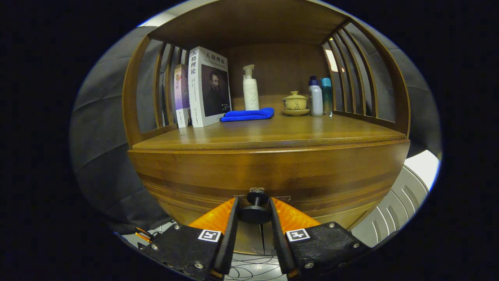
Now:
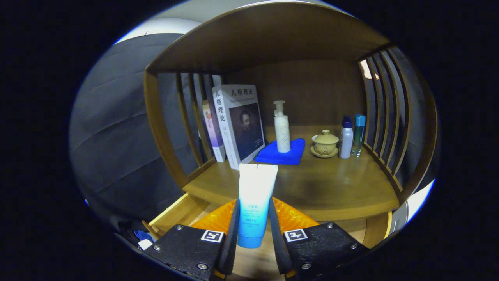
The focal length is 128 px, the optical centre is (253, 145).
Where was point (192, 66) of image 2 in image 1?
[177, 39]
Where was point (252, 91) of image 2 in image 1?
[224, 61]
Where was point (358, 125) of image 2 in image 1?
[324, 85]
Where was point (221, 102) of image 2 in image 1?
[195, 59]
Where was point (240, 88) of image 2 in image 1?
[214, 54]
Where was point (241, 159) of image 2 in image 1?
[206, 115]
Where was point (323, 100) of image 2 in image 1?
[289, 73]
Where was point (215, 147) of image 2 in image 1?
[179, 110]
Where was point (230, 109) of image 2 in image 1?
[202, 65]
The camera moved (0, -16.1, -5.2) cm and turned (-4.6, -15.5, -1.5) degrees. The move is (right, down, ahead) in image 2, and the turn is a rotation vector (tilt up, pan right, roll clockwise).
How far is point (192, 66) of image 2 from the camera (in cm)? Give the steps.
In image 1: (177, 39)
Lens distortion: too large to triangulate
Estimated depth ≈ 28.3 cm
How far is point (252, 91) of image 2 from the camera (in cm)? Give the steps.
In image 1: (224, 61)
Lens distortion: too large to triangulate
Estimated depth ≈ 38.4 cm
